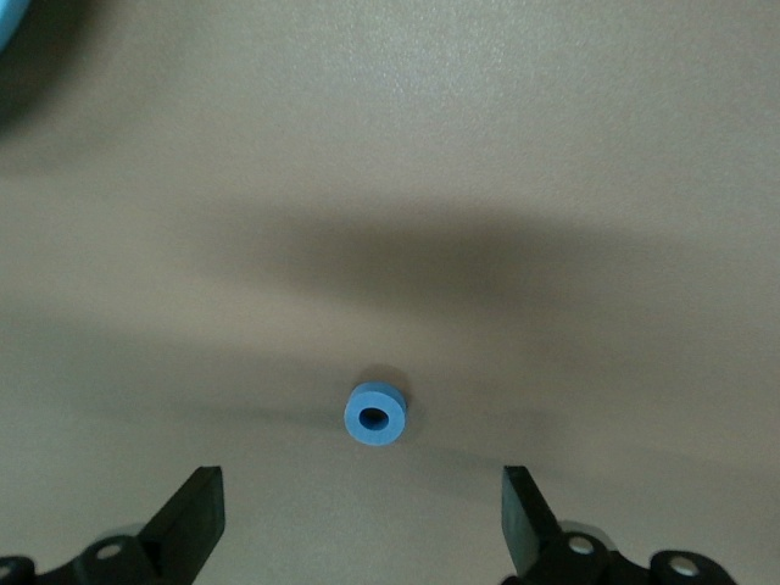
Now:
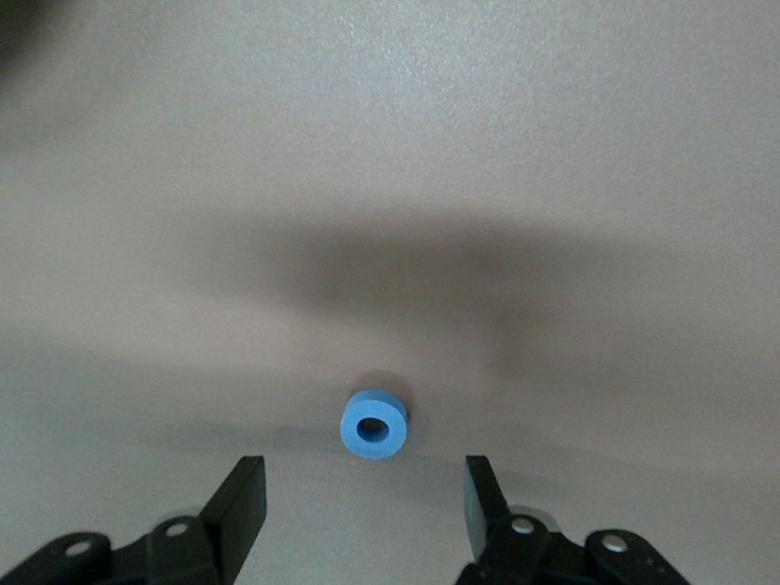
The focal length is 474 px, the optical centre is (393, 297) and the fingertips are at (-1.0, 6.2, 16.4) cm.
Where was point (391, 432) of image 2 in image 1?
[391, 421]
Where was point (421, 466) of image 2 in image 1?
[419, 452]
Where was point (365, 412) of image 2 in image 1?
[366, 402]
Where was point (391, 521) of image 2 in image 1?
[393, 502]
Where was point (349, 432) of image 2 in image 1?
[352, 420]
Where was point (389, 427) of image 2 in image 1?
[389, 416]
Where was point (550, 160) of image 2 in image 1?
[550, 154]
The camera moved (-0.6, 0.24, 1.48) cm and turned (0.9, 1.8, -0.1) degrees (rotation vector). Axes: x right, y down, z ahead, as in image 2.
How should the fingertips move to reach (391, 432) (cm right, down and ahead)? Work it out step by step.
Same point in image 1: (391, 421)
Lens distortion: small
Corrected for the turn = (391, 421) rotated by (-0.9, -1.8, 0.1) degrees = (376, 429)
Disparity in x = 376 - 391 = -15 px
Pixels from centre = 376 - 393 = -17 px
Depth = (focal length · move right - pixels from centre · move ahead) / disparity = (474 · (-0.6) - (-17) · 1.48) / (-15) = (-284.4 - (-25.16)) / (-15) = -259.24 / (-15) = 17.3 cm
Right of the camera = (x - centre x) · depth / focal length = (391 - 393) · 17.3 / 474 = -0.1 cm
Down from the camera = (y - centre y) · depth / focal length = (432 - 297) · 17.3 / 474 = 4.9 cm
From the fingertips = (right, down, depth) - fingertips = (-0.1, 4.9, 17.3) - (-1.0, 6.2, 16.4) = (0.9, -1.3, 0.9) cm
Would closing now pinch that exact spot? maybe
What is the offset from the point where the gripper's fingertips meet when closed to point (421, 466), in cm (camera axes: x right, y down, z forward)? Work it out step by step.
Same point in image 1: (419, 452)
Lens distortion: small
Corrected for the turn = (419, 452) rotated by (-0.9, -1.8, 0.1) degrees = (404, 460)
Disparity in x = 404 - 421 = -17 px
Pixels from centre = 404 - 393 = 11 px
Depth = (focal length · move right - pixels from centre · move ahead) / disparity = (474 · (-0.6) - 11 · 1.48) / (-17) = (-284.4 - 16.28) / (-17) = -300.68 / (-17) = 17.7 cm
Right of the camera = (x - centre x) · depth / focal length = (421 - 393) · 17.7 / 474 = 1.0 cm
Down from the camera = (y - centre y) · depth / focal length = (466 - 297) · 17.7 / 474 = 6.3 cm
From the fingertips = (right, down, depth) - fingertips = (1.0, 6.3, 17.7) - (-1.0, 6.2, 16.4) = (2.0, 0.1, 1.3) cm
Would closing now pinch that exact spot? maybe
